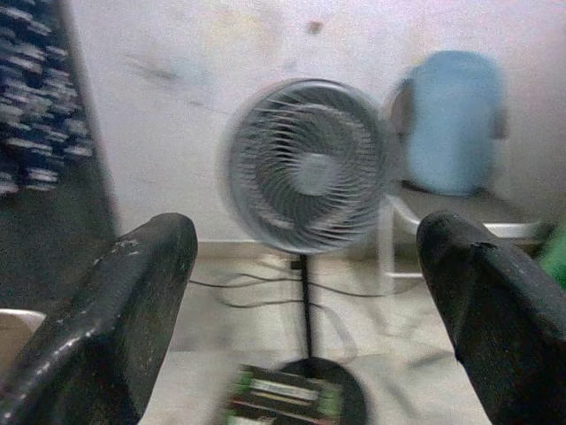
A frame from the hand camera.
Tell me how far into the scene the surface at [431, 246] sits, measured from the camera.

93 mm

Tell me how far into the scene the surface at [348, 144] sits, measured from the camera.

531 mm

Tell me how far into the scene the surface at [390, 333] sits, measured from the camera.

1099 mm

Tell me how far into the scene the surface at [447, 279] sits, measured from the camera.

84 mm

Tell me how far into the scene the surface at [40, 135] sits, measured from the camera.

760 mm

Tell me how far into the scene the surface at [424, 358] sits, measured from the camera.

1021 mm

